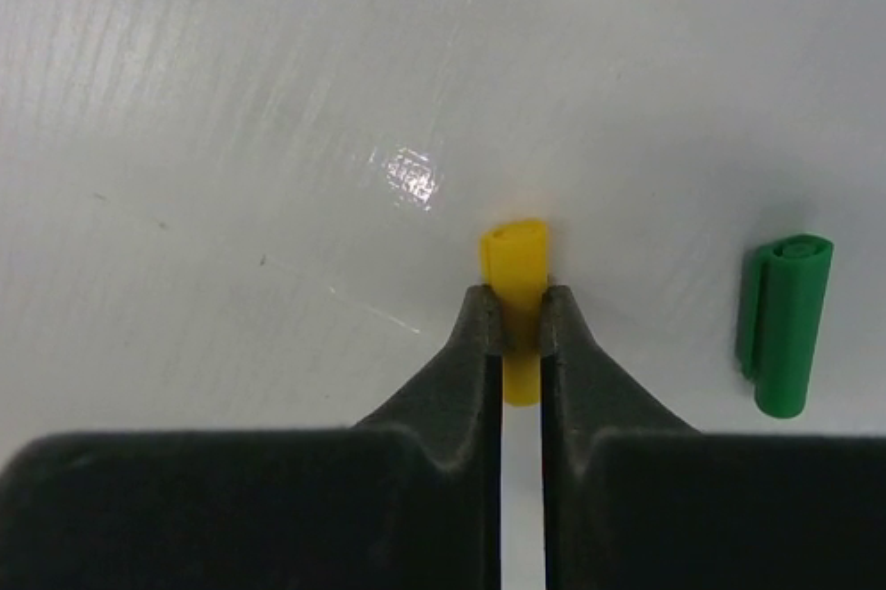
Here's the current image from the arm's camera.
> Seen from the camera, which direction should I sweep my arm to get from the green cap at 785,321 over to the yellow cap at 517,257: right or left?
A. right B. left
B
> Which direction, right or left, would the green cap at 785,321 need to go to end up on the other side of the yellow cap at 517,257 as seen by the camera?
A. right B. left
B
